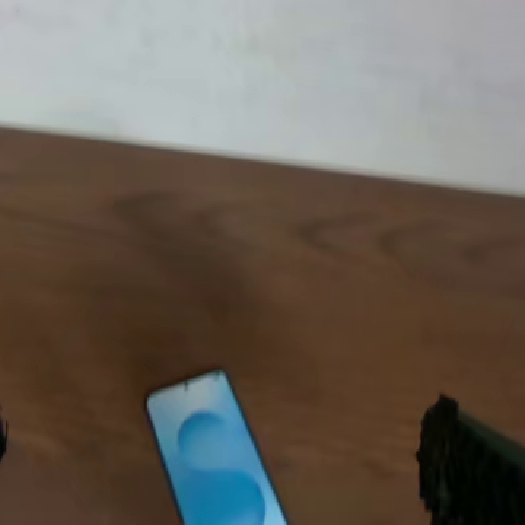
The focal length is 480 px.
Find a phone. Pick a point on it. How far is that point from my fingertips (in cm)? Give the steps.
Where the fingertips would meet: pixel (205, 430), depth ≈ 9.5 cm
Phone: pixel (222, 486), depth ≈ 36.6 cm
Forward = object depth - fingertip depth = 36.6 - 9.5 = 27.1 cm
Right of the fingertips ≈ 1.0 cm
Down from the fingertips ≈ 14.0 cm
Total distance = sqrt(forward^2 + right^2 + down^2) = sqrt(27.1^2 + 1.0^2 + 14.0^2) = 30.5 cm
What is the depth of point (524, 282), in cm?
52.8
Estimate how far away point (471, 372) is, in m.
0.46
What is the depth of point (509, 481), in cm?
6.8
